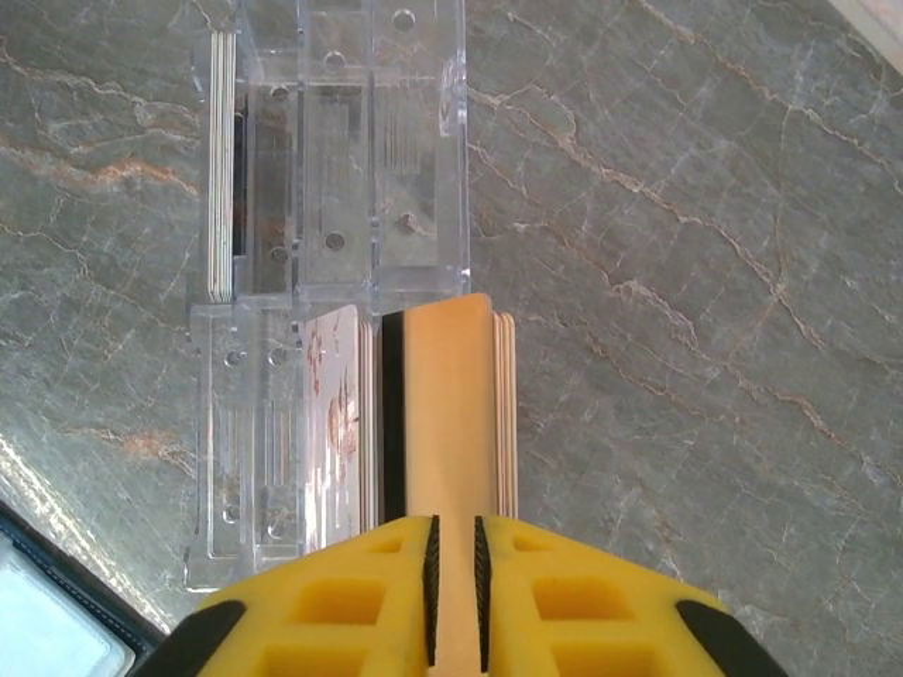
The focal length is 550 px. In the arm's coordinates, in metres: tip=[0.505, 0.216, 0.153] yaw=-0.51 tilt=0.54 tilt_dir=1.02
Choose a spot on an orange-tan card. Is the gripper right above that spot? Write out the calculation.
Orange-tan card: pixel (449, 409)
Going straight down, the gripper lands at: (456, 517)
Gap right in the picture ~ -0.001 m
Gap up in the picture ~ 0.021 m
Picture right, in the arm's axes = (cos(yaw), sin(yaw)) = (cos(-0.51), sin(-0.51)) = (0.873, -0.488)
Picture up, in the arm's axes = (-sin(yaw), cos(yaw)) = (0.488, 0.873)
Move = gap right * picture right + gap up * picture up = -0.001 * (0.873, -0.488) + 0.021 * (0.488, 0.873) = (0.009, 0.019) m
Target = tip + move = (0.505, 0.216) + (0.009, 0.019) = (0.514, 0.235) m
Distance to move = sqrt(0.009**2 + 0.019**2) = 0.021 m
Lined up (within 0.02 m)? 0.021 >= 0.02, so no
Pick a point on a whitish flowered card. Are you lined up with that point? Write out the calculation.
Whitish flowered card: pixel (330, 409)
Going straight down, the gripper lands at: (456, 517)
Gap right in the picture ~ -0.032 m
Gap up in the picture ~ 0.020 m
Picture right, in the arm's axes = (cos(yaw), sin(yaw)) = (cos(-0.51), sin(-0.51)) = (0.873, -0.488)
Picture up, in the arm's axes = (-sin(yaw), cos(yaw)) = (0.488, 0.873)
Move = gap right * picture right + gap up * picture up = -0.032 * (0.873, -0.488) + 0.020 * (0.488, 0.873) = (-0.018, 0.033) m
Target = tip + move = (0.505, 0.216) + (-0.018, 0.033) = (0.487, 0.249) m
Distance to move = sqrt((-0.018)**2 + 0.033**2) = 0.038 m
Lined up (within 0.02 m)? 0.038 >= 0.02, so no
